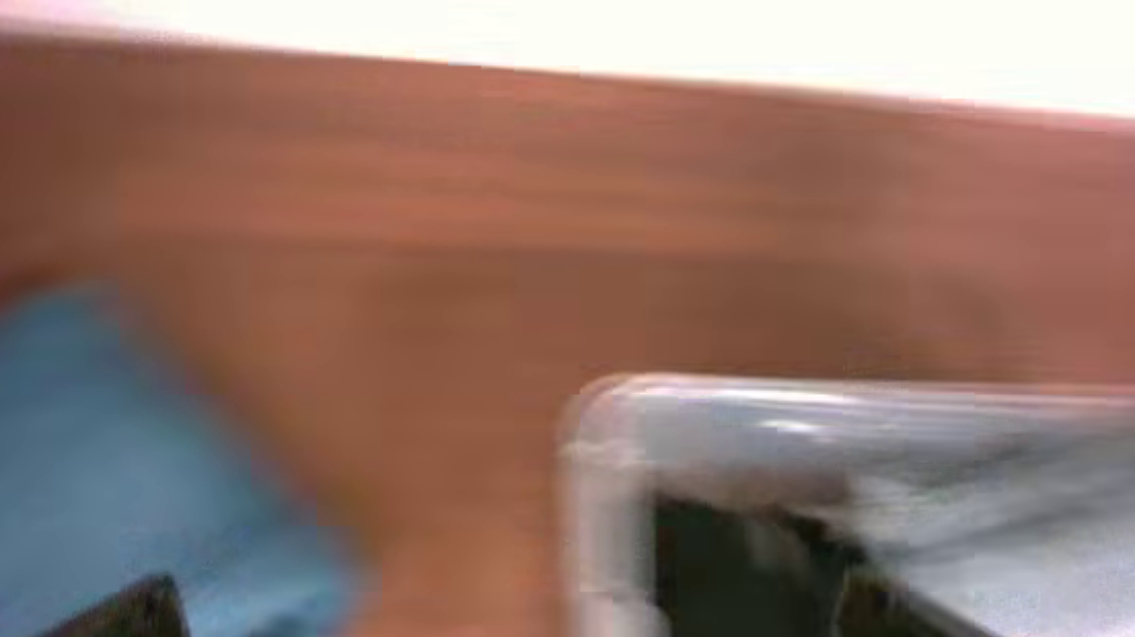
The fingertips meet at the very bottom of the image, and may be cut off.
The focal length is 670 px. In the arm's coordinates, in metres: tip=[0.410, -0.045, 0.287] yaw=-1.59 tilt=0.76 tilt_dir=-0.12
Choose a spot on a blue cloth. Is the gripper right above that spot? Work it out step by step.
Blue cloth: at (58, 481)
Spot straight below the gripper: (464, 584)
Error right in the image ≈ -0.203 m
Error up in the image ≈ 0.047 m
Image right, in the arm's axes = (cos(yaw), sin(yaw)) = (cos(-1.59), sin(-1.59)) = (-0.019, -1.000)
Image up, in the arm's axes = (-sin(yaw), cos(yaw)) = (1.000, -0.019)
Move = error right * image right + error up * image up = -0.203 * (-0.019, -1.000) + 0.047 * (1.000, -0.019) = (0.051, 0.202) m
New position = tip + move = (0.410, -0.045) + (0.051, 0.202) = (0.461, 0.157) m
Length of the move = sqrt(0.051^2 + 0.202^2) = 0.208 m
Lined up (within 0.02 m)? 0.208 >= 0.02, so no
